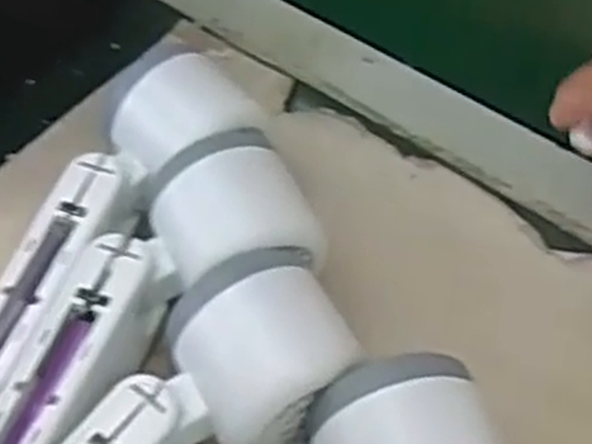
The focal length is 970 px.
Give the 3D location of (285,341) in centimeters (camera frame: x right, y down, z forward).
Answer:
(-0.4, 4.0, 33.6)

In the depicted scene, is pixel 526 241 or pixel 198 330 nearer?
pixel 198 330

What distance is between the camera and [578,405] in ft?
1.21

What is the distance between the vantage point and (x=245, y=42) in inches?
18.72

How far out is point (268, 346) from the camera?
0.34 m

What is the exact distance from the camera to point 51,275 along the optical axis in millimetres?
360

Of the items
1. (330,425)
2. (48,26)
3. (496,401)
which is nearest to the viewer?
(330,425)

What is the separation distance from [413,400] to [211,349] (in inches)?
2.77

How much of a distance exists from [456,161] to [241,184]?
108 millimetres

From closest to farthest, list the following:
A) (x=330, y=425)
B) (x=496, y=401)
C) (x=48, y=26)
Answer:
(x=330, y=425) → (x=496, y=401) → (x=48, y=26)

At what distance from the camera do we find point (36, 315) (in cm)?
35.1

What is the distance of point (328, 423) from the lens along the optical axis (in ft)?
1.05

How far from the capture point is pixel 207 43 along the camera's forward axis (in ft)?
1.57

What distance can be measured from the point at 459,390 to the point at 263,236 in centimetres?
9.3

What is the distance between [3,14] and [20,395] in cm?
18.5

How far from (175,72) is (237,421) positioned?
0.14 m

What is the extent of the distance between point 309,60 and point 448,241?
0.377 ft

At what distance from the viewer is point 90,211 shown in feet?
1.22

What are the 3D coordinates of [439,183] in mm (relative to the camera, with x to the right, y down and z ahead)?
(61, -17, 420)

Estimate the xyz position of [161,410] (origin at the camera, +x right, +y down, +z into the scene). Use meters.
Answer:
(-0.044, 0.061, 0.324)

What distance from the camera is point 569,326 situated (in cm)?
38.1

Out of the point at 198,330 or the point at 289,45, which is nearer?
the point at 198,330

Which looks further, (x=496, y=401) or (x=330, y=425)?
(x=496, y=401)
